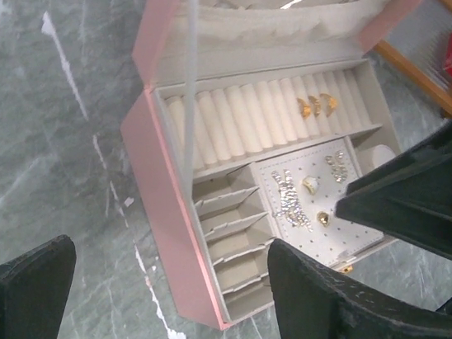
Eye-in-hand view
<question>is the small pale round stud at pixel <310, 183> on the right of the claw? Format: JSON</question>
<answer>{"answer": true}</answer>
<question>The gripper should line up with the box at pixel <289, 109>; which way should it move sideways? Format: JSON</question>
<answer>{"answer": "right"}</answer>
<question>To withdraw sideways from the gold earring at pixel <330, 99>, should the gripper move to the left or to the right? Format: JSON</question>
<answer>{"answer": "left"}</answer>
<question>i'm wondering: would 0.11 meters forward leave the fingertips short of the box at pixel <289, 109>? Format: JSON</question>
<answer>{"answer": true}</answer>
<question>The gold earring at pixel <330, 99> stays where it is. Does the small pale round stud at pixel <310, 183> need to move up or down in the image to get there? Format: JSON</question>
<answer>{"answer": "up"}</answer>
<question>The direction from the small pale round stud at pixel <310, 183> to the box at pixel <289, 109> in the image: down or up? Format: JSON</question>
<answer>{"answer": "up"}</answer>
<question>Would the fingertips end up short of the small pale round stud at pixel <310, 183> if the gripper moved forward exactly 0.2 meters? Format: JSON</question>
<answer>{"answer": false}</answer>
